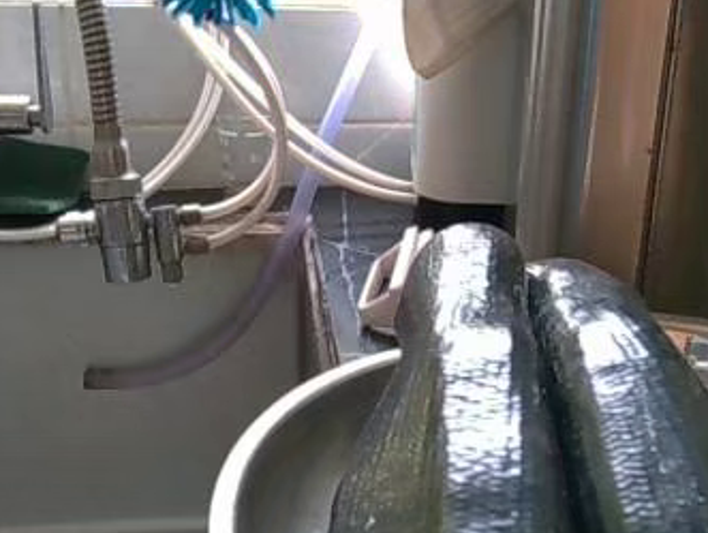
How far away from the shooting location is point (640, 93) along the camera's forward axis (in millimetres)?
346

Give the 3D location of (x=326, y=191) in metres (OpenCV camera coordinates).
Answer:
(-0.018, -0.052, 0.587)

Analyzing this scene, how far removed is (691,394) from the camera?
6.7 centimetres

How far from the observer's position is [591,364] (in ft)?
0.230

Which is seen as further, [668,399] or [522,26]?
[522,26]

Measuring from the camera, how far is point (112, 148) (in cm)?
42.1

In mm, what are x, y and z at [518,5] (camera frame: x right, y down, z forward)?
(86, -136, 435)

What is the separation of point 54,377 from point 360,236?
0.767 feet

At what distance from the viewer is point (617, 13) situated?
1.112 feet

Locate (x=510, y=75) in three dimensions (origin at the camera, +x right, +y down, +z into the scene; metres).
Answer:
(0.083, -0.101, 0.448)

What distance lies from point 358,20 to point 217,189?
0.148 m

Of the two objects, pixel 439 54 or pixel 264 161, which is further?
pixel 264 161

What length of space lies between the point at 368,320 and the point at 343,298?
0.040 metres

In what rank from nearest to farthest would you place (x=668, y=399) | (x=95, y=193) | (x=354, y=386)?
(x=668, y=399), (x=354, y=386), (x=95, y=193)

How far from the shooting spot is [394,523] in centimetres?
5.8

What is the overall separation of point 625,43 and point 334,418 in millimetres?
196

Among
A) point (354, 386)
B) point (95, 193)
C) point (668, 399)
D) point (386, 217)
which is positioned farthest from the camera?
point (386, 217)

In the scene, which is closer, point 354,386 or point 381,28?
point 354,386

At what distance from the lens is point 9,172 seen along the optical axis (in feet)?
1.858

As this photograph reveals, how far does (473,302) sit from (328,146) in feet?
1.551

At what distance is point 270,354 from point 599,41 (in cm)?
32.2

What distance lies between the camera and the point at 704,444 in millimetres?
62

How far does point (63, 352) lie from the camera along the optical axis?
0.576m
